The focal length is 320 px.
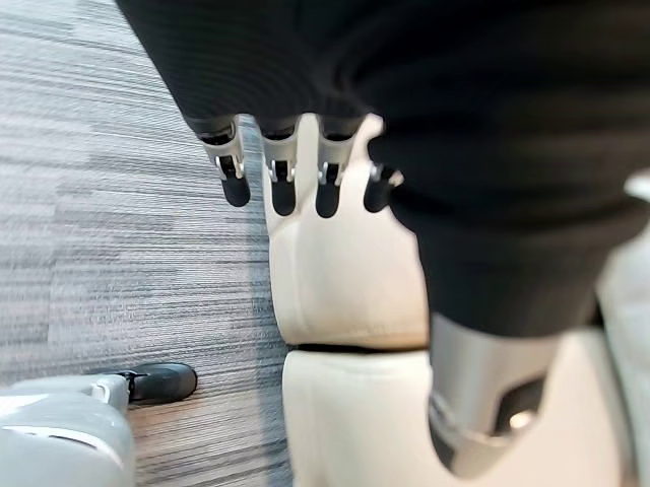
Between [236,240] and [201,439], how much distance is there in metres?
0.359

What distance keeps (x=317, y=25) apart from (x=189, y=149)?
0.660 metres

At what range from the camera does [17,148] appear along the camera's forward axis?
51.7cm

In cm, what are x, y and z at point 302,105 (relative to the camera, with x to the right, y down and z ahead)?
(-0.8, -4.2, 8.4)

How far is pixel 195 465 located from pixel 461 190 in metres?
0.655

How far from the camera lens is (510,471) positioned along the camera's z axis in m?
0.285

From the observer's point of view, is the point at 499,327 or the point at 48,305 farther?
the point at 48,305

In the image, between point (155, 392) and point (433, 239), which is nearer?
point (433, 239)

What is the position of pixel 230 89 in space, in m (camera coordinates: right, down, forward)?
(-0.026, -0.043, 0.080)

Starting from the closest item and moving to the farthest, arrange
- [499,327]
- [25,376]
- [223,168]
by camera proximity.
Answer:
[499,327], [223,168], [25,376]

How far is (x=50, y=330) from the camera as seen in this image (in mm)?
492

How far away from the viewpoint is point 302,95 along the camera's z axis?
3.14 inches

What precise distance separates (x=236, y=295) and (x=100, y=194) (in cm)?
29.1

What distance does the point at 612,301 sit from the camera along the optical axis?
39.9 centimetres

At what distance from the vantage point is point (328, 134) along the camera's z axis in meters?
0.131

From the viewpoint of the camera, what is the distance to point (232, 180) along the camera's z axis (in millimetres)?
164

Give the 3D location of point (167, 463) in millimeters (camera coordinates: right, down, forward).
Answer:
(-272, 330, 526)

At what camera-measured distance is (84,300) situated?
1.703 ft

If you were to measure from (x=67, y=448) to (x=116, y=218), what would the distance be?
0.455 m

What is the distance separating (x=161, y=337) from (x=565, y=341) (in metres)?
0.590

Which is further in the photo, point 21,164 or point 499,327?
point 21,164

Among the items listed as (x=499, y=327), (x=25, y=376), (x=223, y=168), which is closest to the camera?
(x=499, y=327)

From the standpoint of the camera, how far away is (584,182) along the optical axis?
51mm
